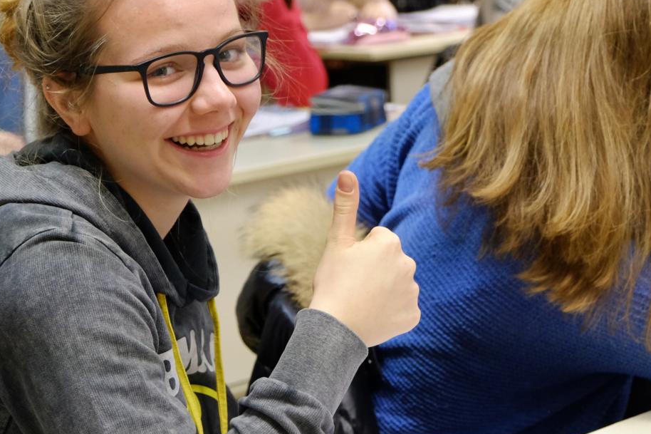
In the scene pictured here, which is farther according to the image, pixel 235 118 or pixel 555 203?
pixel 555 203

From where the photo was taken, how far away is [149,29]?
1.02 metres

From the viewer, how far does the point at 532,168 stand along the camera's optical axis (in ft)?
4.41

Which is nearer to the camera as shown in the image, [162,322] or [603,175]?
[162,322]

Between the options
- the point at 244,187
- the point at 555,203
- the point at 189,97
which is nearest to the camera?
the point at 189,97

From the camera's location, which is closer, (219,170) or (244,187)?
(219,170)

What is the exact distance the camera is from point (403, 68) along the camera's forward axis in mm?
4783

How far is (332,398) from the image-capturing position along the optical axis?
95 cm

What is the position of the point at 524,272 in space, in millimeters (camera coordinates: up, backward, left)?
(-63, -1331, -225)

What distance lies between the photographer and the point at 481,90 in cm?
141

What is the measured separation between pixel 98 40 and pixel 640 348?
69 cm

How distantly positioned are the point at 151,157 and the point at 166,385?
0.23m

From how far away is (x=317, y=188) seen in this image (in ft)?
4.88

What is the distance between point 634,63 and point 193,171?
1.87 ft

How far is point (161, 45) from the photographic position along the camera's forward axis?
40.1 inches

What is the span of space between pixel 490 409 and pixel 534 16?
49 cm

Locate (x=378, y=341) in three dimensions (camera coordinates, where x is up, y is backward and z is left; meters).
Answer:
(-0.11, -1.03, -0.05)

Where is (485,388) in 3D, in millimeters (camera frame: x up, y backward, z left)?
(-211, -1449, -198)

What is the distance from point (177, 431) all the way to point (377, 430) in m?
0.52

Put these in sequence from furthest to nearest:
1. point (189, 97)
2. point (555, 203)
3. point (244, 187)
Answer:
1. point (244, 187)
2. point (555, 203)
3. point (189, 97)

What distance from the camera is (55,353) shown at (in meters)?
0.89

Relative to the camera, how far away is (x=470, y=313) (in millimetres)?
1390

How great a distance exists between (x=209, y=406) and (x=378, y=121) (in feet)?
7.14
